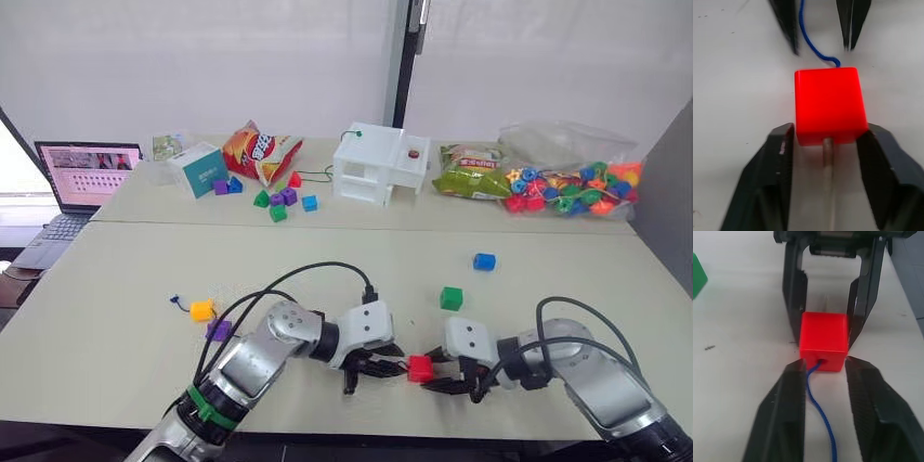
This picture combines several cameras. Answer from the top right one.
Jaw opening for the red block at 828,103, in metres?
0.029 meters.
What's the distance from my viewpoint to the red block at 828,103, in metres?
0.081 meters.
